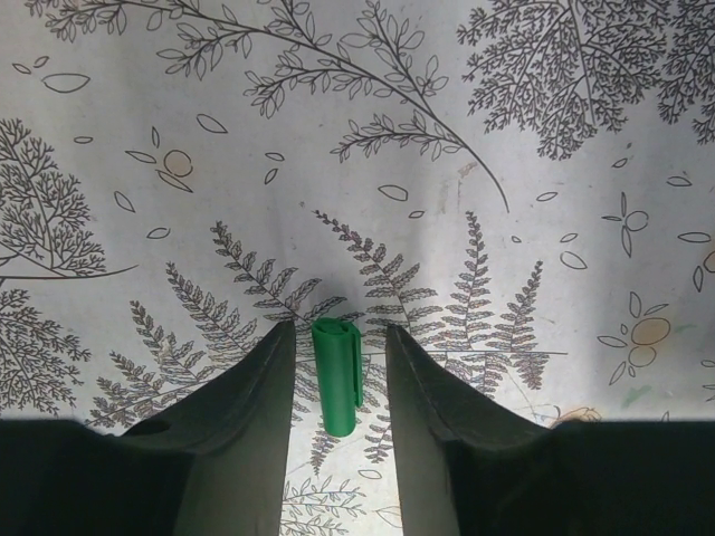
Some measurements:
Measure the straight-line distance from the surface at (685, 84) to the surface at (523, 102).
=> roughly 43 millimetres
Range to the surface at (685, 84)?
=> roughly 125 millimetres
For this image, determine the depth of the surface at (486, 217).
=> roughly 138 millimetres
